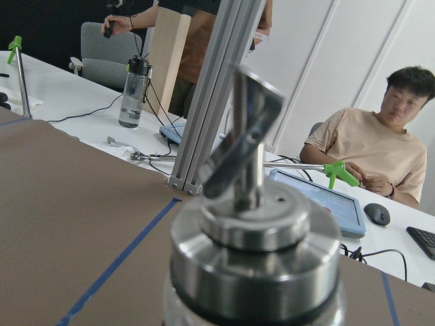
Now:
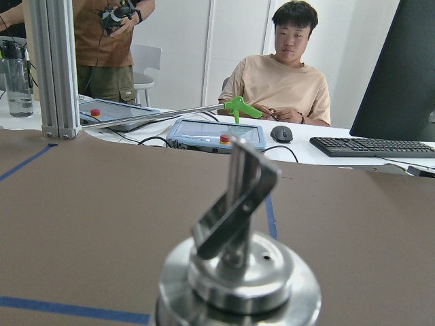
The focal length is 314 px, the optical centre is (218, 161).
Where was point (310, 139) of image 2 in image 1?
[408, 228]
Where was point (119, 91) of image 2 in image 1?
hidden
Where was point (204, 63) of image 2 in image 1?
[293, 95]
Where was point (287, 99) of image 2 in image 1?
[380, 164]
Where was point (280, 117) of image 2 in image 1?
[371, 185]
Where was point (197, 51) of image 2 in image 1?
[289, 81]
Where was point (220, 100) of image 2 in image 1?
[306, 144]
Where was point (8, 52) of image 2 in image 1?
[135, 68]
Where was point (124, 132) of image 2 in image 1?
hidden
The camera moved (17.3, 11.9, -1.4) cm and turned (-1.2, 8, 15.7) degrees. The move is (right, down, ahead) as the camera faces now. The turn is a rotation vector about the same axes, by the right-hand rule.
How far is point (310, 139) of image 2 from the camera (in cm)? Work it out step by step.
Match in image 1: (408, 228)
Lens distortion: small
With the camera's turn undone = (408, 228) rotated by (1.2, -8, -15.7) degrees = (362, 173)
Shift in x = 362 − 310 = 52 px
Pixels from centre = 362 − 218 = 144 px
Depth = (focal length × move right − pixels from centre × move ahead) ÷ shift = (314 × 17.3 − 144 × (-1.4)) ÷ 52 = (5432.2 − (-201.6)) ÷ 52 = 5633.8 ÷ 52 = 108.3 cm
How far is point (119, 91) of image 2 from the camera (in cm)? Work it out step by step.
Match in image 1: hidden, so can't triangulate
Depth by eye ≈ 166.1 cm
